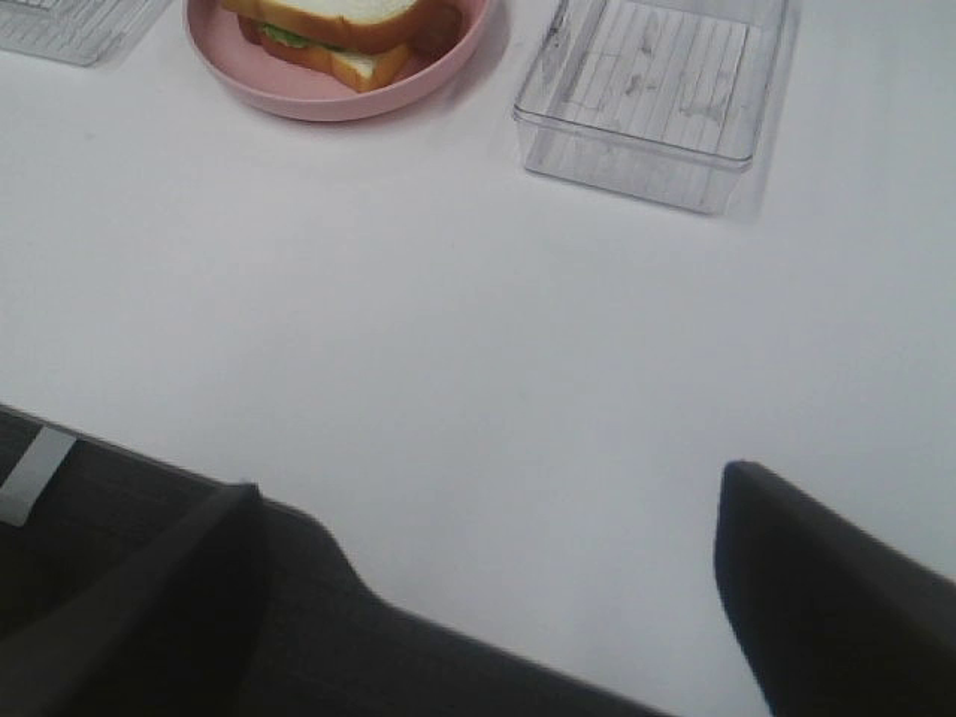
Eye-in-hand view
The gripper's remaining advance to be level with the plate at pixel column 266, row 82 is 16.4 inches.
To point straight at the plate at pixel column 266, row 82, the robot's hand shifts in its camera picture up.
With respect to the fingers, the plate at pixel column 266, row 82 is located on the left.
